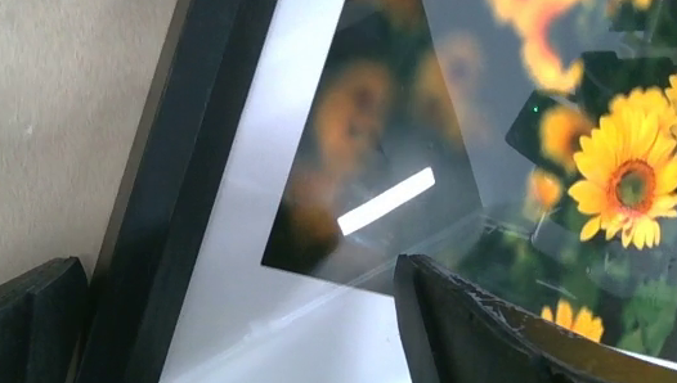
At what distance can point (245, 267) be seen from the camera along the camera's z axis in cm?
16.6

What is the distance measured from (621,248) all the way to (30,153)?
21.3 cm

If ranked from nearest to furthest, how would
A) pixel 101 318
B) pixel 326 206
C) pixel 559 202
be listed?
pixel 101 318 → pixel 326 206 → pixel 559 202

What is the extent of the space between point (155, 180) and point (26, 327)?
49 millimetres

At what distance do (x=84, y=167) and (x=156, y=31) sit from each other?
4.2 centimetres

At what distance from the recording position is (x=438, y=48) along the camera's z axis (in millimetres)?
178

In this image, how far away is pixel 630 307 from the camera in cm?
23.7

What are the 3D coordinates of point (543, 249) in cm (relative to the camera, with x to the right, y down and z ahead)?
(7.3, 2.1, 21.1)

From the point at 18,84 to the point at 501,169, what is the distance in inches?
6.00

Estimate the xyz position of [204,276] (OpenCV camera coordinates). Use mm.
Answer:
(-40, 25, 161)

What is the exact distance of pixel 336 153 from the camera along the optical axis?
0.17 meters

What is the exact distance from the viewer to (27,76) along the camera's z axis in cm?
13.2

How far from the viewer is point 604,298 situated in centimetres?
22.9

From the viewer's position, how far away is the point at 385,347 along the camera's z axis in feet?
0.63

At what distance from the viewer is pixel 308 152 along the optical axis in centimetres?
16.5

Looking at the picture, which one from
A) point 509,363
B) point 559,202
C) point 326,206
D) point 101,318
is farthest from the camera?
point 559,202

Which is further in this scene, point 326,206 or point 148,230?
point 326,206

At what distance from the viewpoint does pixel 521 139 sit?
7.79 inches

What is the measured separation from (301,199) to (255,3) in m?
0.06

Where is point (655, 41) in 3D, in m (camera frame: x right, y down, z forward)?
(0.117, -0.056, 0.219)

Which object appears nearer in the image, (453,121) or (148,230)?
(148,230)

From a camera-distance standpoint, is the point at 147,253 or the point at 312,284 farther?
the point at 312,284

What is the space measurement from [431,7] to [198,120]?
0.269 ft
